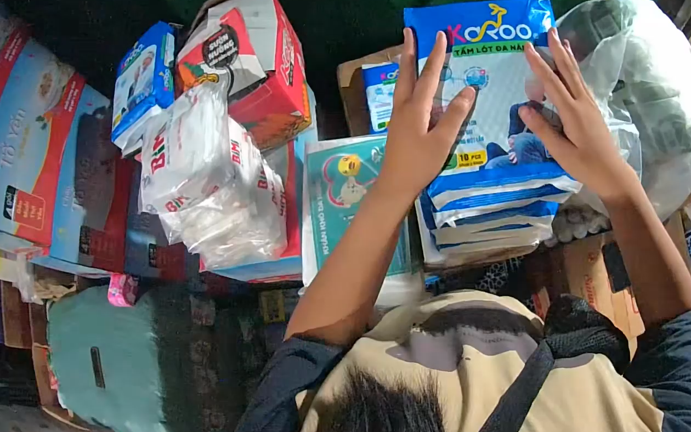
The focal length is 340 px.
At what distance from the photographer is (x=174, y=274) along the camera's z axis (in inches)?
37.49

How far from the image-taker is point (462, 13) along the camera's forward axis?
0.29 meters

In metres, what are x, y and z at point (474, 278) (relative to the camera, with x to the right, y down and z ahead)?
(0.516, 0.264, 1.288)

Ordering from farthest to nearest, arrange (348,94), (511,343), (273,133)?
(348,94) → (273,133) → (511,343)

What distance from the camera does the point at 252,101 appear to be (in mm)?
582

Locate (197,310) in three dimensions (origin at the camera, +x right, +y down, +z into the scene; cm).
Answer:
(-49.2, 30.9, 99.6)

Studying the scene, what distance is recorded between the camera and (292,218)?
0.69 m

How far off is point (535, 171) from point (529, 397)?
0.716ft

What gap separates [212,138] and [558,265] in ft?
3.09

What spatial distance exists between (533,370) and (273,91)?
0.58 metres

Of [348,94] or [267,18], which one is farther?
[348,94]

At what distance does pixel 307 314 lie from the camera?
370mm

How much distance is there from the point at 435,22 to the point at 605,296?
902mm

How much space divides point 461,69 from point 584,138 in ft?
0.46

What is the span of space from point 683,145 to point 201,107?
854 millimetres

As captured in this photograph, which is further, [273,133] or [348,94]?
[348,94]

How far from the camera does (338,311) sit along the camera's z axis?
35.0 cm

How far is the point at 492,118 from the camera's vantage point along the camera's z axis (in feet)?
0.96

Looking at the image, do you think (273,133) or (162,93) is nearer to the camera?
(162,93)

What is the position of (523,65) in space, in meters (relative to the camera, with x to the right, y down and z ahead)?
(0.172, -0.150, 0.277)

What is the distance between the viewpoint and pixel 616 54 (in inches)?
16.31

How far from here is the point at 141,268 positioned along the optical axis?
2.919 feet

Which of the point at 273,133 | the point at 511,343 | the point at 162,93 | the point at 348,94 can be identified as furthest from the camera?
the point at 348,94
